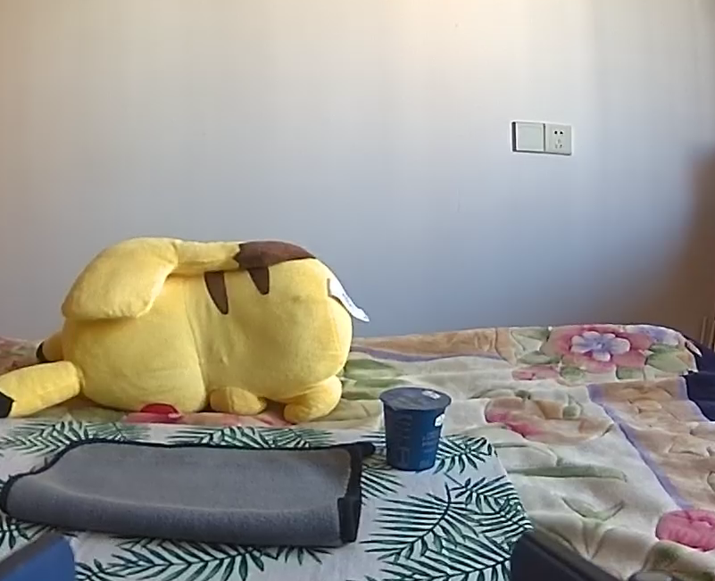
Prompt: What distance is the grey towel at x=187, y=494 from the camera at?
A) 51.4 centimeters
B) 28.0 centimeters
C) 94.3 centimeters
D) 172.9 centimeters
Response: A) 51.4 centimeters

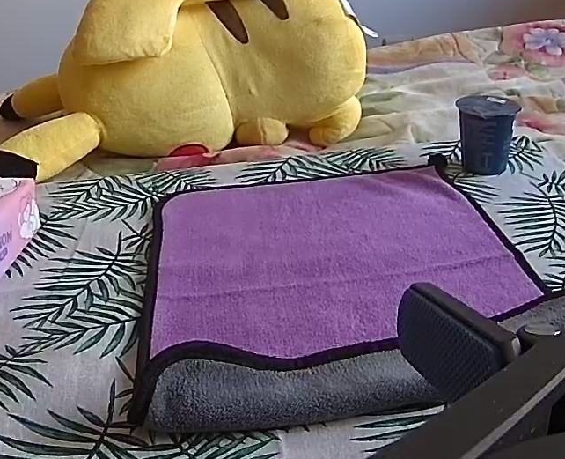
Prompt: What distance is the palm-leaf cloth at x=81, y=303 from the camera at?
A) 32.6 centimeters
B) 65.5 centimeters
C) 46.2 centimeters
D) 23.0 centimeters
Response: C) 46.2 centimeters

